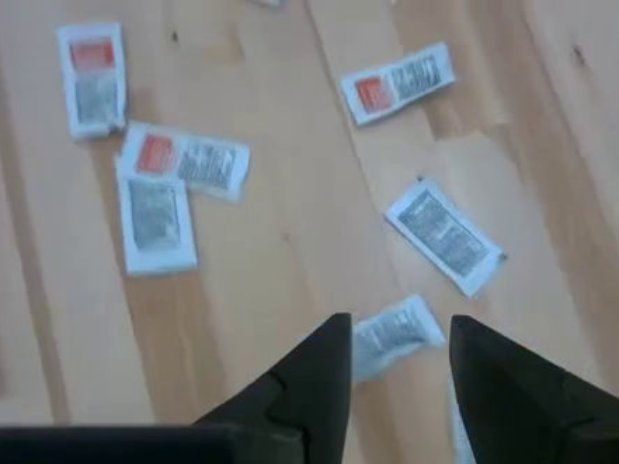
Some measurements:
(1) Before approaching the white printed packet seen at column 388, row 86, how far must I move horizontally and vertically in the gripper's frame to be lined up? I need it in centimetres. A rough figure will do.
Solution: right 1 centimeter and up 5 centimeters
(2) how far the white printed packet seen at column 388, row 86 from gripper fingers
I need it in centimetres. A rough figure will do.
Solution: 18 centimeters
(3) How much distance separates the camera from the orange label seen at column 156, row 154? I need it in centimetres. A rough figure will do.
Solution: 24 centimeters
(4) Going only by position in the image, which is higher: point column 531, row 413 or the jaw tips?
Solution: the jaw tips
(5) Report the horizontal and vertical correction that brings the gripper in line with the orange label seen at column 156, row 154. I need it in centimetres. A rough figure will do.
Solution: left 12 centimeters and up 2 centimeters
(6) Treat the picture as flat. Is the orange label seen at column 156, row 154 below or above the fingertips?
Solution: above
